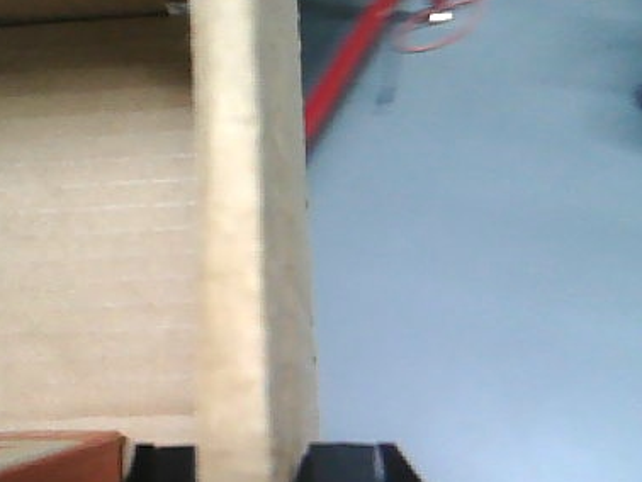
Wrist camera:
Prompt: Is point (x=615, y=421) less than 600 millimetres out from the lens? Reply YES or NO.
Response: NO

Prompt: Is the pale floor at pixel (x=535, y=319) less than 1900 millimetres out from the lens? Reply YES or NO.
Response: YES

Prompt: Is point (x=527, y=299) less than 2000 millimetres out from the lens? Reply YES or NO.
Response: YES

Prompt: Is point (x=84, y=360) less than 500 millimetres out from the lens? Reply YES or NO.
Response: YES

Prompt: Is point (x=2, y=58) less than 400 millimetres out from the lens? Reply YES or NO.
Response: YES

Prompt: Is point (x=292, y=338) less than 60 millimetres out from the lens? Reply YES or NO.
Response: NO

Prompt: From the camera, how far is point (x=540, y=158)?
Response: 1388 millimetres

Prompt: Tell me the distance from the viewpoint to point (x=202, y=440).
Response: 91 millimetres

